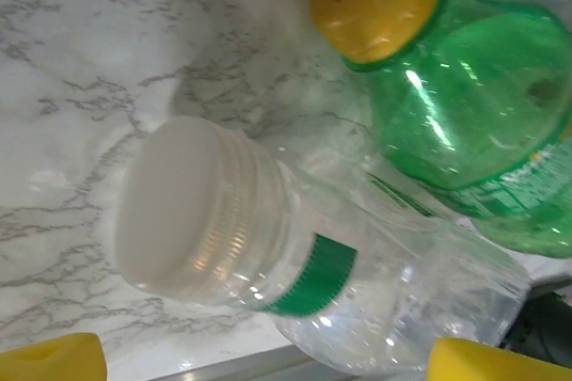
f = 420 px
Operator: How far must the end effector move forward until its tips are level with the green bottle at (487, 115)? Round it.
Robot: Approx. 4 cm.
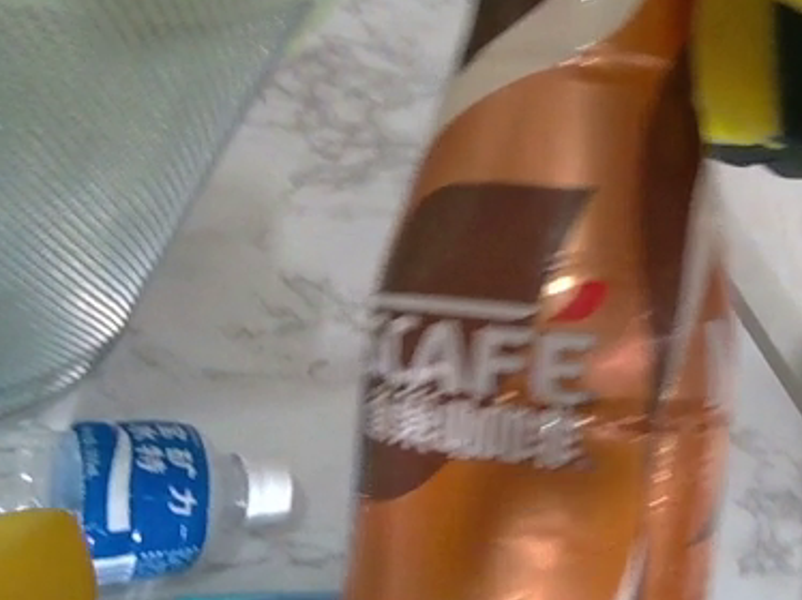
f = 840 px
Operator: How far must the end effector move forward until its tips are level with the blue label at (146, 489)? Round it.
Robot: Approx. 17 cm.
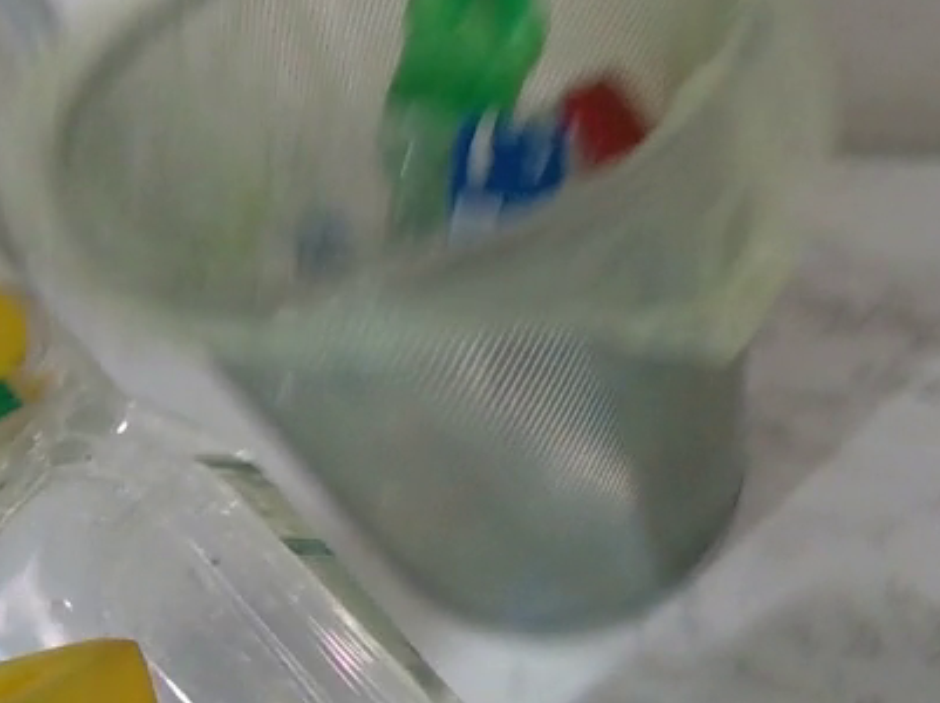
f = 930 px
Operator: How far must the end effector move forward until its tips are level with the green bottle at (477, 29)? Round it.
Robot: Approx. 33 cm.
